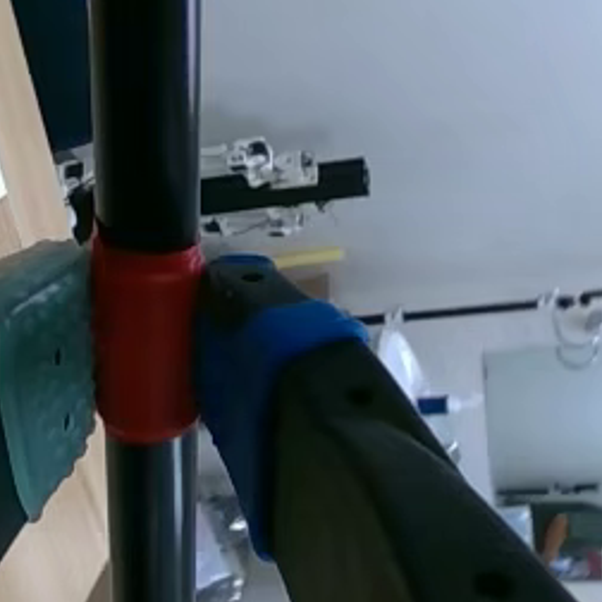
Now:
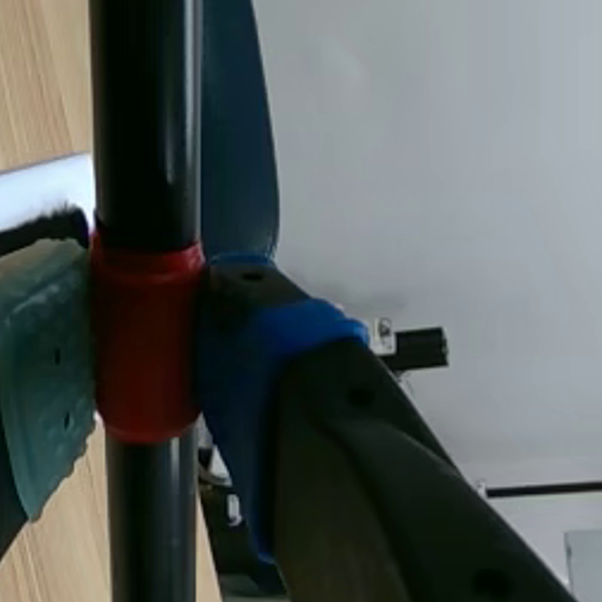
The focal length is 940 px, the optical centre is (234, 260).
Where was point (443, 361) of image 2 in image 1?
[364, 191]
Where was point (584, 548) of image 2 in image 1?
[498, 368]
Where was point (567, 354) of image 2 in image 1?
[486, 183]
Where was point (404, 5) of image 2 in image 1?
out of view
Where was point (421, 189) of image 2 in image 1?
[341, 17]
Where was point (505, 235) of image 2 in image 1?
[425, 63]
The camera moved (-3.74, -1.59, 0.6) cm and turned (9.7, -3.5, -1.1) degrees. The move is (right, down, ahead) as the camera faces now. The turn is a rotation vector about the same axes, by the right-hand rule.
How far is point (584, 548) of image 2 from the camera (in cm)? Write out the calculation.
In image 1: (498, 368)
Lens distortion: small
Corrected for the turn = (498, 368) rotated by (-9.7, 3.5, 1.1) degrees = (568, 544)
Shift in x = 568 - 584 = -16 px
Pixels from centre = 568 - 234 = 334 px
Depth = (focal length * move right - pixels from centre * move ahead) / shift = (940 * (-3.74) - 334 * 0.6) / (-16) = (-3515.6 - 200.4) / (-16) = -3716 / (-16) = 232.2 cm
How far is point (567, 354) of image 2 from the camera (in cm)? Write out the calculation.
In image 1: (486, 183)
Lens distortion: small
Corrected for the turn = (486, 183) rotated by (-9.7, 3.5, 1.1) degrees = (549, 348)
Shift in x = 549 - 567 = -18 px
Pixels from centre = 549 - 234 = 315 px
Depth = (focal length * move right - pixels from centre * move ahead) / shift = (940 * (-3.74) - 315 * 0.6) / (-18) = (-3515.6 - 189) / (-18) = -3704.6 / (-18) = 205.8 cm
